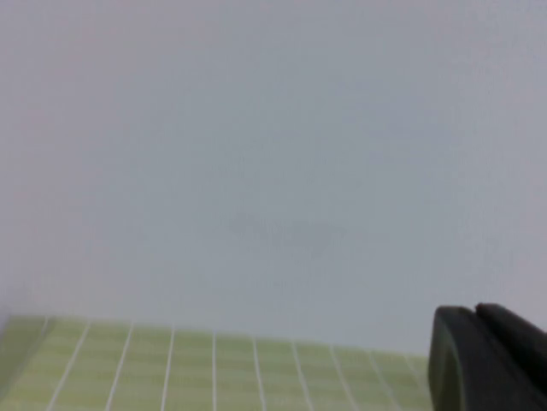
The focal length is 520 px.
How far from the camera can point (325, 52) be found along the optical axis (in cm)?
51.7

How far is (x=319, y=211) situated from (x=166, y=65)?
0.726 ft

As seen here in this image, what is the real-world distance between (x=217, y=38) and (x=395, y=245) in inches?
11.76

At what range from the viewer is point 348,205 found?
577mm

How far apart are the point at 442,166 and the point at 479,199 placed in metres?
0.061

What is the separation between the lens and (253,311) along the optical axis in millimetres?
615

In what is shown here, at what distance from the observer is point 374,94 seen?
21.12 inches

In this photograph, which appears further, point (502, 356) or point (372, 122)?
point (372, 122)

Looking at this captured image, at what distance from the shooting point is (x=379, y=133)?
552 mm

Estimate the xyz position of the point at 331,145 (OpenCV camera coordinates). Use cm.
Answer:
(6.1, -6.8, 55.1)

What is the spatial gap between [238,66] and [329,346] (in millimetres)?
351

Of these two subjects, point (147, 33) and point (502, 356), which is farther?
point (147, 33)

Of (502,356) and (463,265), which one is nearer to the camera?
(502,356)

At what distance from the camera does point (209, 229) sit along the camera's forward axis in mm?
572

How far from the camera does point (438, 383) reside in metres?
0.111

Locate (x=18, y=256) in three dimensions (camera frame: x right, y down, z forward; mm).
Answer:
(-278, 50, 570)

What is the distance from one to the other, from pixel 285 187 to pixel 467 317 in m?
0.460

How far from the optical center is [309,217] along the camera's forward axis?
57.8cm

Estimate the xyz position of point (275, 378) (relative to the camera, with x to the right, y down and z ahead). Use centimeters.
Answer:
(0.2, 18.2, 56.6)

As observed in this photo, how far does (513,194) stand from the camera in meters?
0.590

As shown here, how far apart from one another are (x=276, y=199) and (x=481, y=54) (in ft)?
0.842
